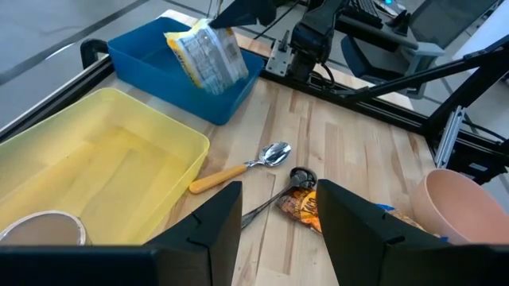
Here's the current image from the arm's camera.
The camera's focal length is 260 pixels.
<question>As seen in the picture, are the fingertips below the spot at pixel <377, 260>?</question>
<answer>No</answer>
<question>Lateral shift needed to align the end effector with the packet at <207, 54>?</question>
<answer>Left 3.6 in</answer>
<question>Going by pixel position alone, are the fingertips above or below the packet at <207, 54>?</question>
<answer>Below</answer>
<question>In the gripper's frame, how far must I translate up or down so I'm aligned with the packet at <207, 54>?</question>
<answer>Up 2.1 in</answer>
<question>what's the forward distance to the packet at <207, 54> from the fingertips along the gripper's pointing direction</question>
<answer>14.0 in</answer>
